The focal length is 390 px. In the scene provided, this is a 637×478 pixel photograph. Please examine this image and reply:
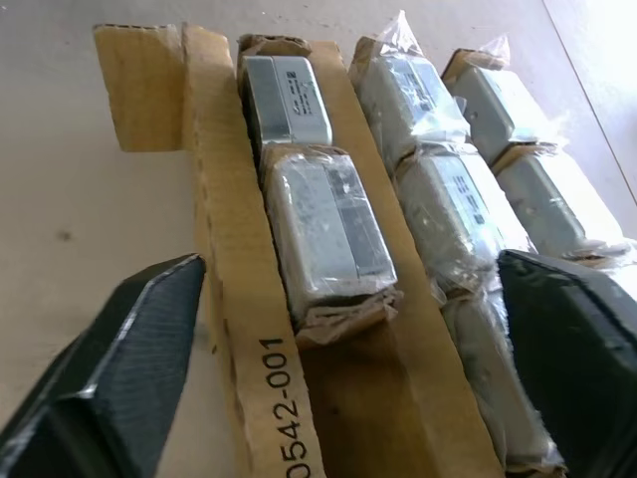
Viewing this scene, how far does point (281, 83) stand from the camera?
0.12m

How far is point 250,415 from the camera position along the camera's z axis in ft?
0.27

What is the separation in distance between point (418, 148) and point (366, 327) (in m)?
0.06

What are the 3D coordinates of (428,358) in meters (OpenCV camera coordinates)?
(0.029, 0.031, 0.101)

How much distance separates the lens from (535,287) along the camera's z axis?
78 mm

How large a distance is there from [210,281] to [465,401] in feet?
0.24

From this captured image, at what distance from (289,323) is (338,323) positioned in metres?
0.01

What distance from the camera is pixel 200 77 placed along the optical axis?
0.427 ft

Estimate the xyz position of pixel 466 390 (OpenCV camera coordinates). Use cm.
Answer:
(3.9, 3.9, 9.9)

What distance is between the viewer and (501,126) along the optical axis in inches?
5.74

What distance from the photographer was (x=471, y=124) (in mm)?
157

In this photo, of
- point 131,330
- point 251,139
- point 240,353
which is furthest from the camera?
point 251,139

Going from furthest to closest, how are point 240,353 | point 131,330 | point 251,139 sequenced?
1. point 251,139
2. point 240,353
3. point 131,330

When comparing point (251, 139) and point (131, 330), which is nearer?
point (131, 330)

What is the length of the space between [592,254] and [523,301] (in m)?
0.06

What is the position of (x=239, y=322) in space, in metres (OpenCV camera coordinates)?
(-0.018, 0.020, 0.093)

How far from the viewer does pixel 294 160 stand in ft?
0.36

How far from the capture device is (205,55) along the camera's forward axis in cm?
13.5

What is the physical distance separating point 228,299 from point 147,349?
30 millimetres

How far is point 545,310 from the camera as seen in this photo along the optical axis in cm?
7.4

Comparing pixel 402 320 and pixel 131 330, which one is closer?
pixel 131 330

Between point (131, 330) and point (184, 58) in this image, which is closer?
point (131, 330)

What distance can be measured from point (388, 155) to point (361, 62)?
0.140 ft
